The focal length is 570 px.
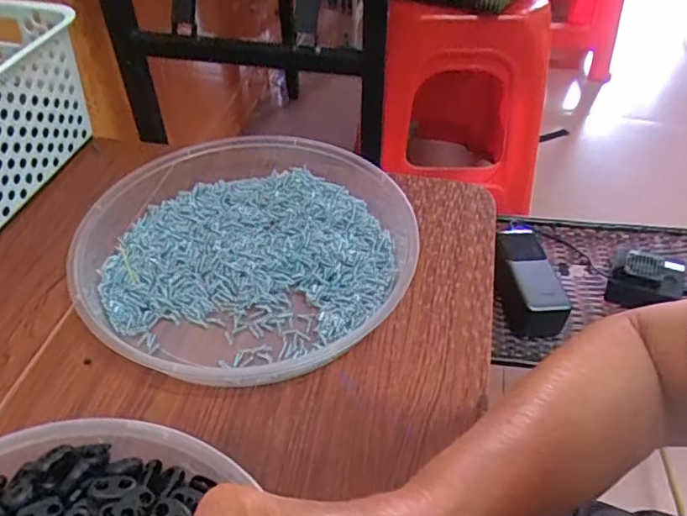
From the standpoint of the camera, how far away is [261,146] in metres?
0.492

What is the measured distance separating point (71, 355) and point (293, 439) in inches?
6.22

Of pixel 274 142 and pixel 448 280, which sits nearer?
pixel 448 280

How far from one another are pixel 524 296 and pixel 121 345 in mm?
507

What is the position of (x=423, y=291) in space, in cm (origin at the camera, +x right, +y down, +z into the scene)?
(5.8, 2.4, 41.2)

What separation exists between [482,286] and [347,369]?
4.81 inches

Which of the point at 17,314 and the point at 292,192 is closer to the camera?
the point at 17,314

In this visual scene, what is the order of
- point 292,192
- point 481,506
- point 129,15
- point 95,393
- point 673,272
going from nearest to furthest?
1. point 481,506
2. point 95,393
3. point 292,192
4. point 673,272
5. point 129,15

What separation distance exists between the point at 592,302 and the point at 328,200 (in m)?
0.397

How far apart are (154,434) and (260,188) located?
9.89 inches

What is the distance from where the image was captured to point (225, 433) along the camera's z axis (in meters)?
0.333

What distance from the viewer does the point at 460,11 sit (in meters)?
1.032

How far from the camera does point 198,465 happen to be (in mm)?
280

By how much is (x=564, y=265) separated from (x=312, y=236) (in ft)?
1.462

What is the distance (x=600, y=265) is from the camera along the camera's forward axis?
0.739 m

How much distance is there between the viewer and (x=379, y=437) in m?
0.327

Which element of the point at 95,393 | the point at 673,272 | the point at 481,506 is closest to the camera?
the point at 481,506

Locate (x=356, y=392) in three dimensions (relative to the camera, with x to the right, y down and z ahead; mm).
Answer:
(8, 83, 353)

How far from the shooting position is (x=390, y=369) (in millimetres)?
364

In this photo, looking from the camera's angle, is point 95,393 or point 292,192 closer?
point 95,393

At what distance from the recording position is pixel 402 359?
37.0 cm

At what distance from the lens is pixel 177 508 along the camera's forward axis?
0.859ft

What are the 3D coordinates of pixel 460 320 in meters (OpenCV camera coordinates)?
(0.081, 0.043, 0.393)
